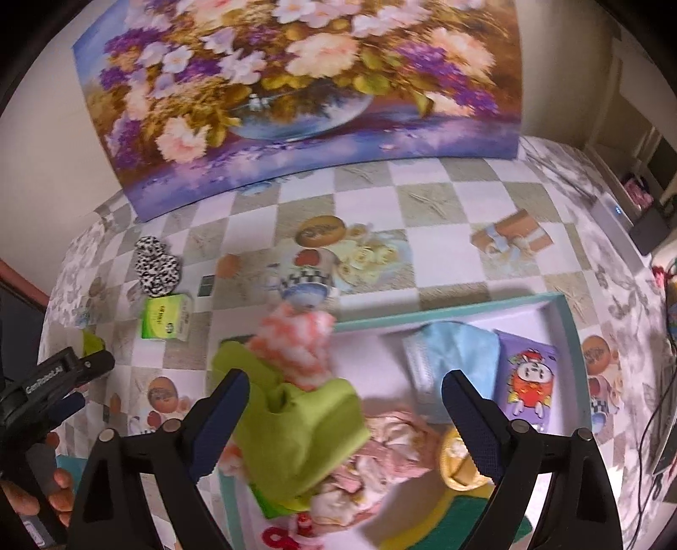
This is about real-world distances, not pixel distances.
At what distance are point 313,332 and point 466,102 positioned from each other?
306 mm

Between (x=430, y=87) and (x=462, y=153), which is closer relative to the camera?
(x=430, y=87)

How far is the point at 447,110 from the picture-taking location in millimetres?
228

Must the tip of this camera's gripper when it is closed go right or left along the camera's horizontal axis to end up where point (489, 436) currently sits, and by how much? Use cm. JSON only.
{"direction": "right", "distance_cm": 4.6}

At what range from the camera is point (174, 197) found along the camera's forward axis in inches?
12.23

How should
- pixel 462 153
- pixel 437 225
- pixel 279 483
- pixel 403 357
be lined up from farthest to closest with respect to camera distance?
pixel 462 153
pixel 437 225
pixel 403 357
pixel 279 483

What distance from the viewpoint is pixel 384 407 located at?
0.182 m

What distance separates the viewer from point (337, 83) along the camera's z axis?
21.2cm

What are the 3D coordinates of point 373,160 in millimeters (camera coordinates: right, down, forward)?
(37, -170, 287)

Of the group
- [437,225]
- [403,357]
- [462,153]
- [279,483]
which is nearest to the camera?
[279,483]

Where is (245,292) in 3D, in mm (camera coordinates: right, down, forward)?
(-96, -5, 243)

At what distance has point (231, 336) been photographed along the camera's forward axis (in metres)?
0.228

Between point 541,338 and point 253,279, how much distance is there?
277 mm

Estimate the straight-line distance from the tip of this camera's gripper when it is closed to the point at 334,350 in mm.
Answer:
76

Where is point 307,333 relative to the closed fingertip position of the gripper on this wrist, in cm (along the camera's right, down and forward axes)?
(-2.3, -1.5, 2.9)

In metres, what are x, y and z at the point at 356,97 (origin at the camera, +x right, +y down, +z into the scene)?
(0.015, -0.222, 0.226)

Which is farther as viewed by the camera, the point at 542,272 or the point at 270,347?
the point at 542,272

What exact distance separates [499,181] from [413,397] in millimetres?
261

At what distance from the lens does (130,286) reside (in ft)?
0.937

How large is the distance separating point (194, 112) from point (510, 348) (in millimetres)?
415

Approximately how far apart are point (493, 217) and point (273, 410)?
0.266 metres

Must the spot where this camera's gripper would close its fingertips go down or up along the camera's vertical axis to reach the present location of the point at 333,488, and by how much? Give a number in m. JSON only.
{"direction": "down", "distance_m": 0.079}

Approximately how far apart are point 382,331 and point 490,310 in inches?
3.45

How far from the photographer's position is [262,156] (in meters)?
0.280

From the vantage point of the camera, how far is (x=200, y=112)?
221 mm

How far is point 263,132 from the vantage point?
25.5 cm

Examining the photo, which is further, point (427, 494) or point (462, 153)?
point (462, 153)
